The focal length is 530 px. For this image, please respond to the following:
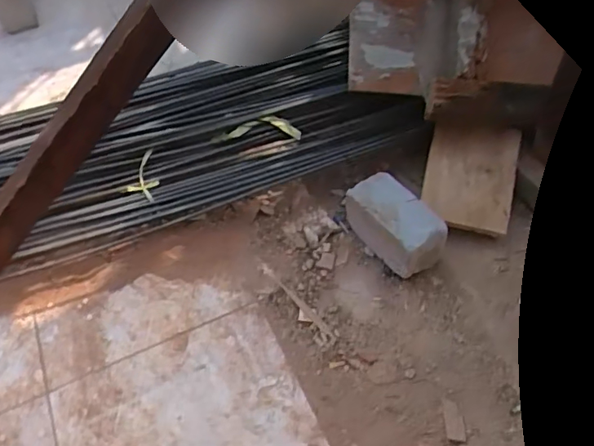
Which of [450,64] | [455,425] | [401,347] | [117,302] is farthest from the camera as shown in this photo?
[450,64]

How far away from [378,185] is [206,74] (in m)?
0.589

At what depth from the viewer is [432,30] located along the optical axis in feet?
3.819

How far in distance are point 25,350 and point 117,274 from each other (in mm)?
212

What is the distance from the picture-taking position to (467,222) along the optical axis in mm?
1048

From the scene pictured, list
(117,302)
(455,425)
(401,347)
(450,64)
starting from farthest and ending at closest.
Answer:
1. (450,64)
2. (117,302)
3. (401,347)
4. (455,425)

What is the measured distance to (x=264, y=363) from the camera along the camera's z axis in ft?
3.065

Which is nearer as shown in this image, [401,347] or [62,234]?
[401,347]

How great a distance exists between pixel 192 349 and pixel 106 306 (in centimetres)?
20.6

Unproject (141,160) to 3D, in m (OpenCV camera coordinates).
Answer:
(-0.341, -0.137, 1.160)

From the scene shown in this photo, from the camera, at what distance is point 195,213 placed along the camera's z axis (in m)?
1.126

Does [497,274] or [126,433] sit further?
[497,274]

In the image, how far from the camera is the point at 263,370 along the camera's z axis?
3.039 feet

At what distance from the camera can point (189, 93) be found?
131.6 cm

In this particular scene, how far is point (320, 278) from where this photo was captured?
103.0cm

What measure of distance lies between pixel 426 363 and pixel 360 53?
0.622 m

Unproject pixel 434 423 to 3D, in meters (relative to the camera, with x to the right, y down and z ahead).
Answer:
(0.219, 0.319, 0.840)

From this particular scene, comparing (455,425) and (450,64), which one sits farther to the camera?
(450,64)

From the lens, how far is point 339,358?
0.925 metres

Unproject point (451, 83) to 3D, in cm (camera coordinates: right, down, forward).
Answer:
(30.8, -27.7, 105.1)

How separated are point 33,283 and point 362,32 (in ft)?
2.740

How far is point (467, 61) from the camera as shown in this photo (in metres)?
1.062

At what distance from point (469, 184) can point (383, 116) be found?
25.5 cm
